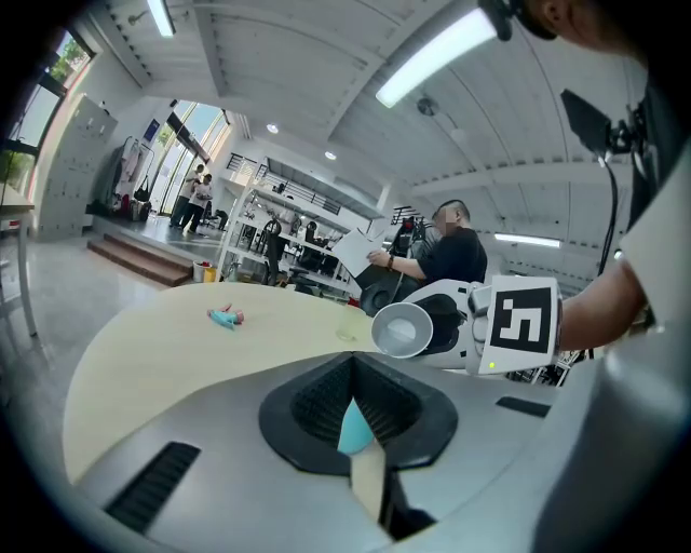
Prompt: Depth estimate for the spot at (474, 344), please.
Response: 0.14 m.

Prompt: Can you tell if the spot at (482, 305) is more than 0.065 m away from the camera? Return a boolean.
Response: True

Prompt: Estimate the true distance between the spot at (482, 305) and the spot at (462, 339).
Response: 0.05 m.

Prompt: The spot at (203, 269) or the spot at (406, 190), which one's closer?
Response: The spot at (203, 269).

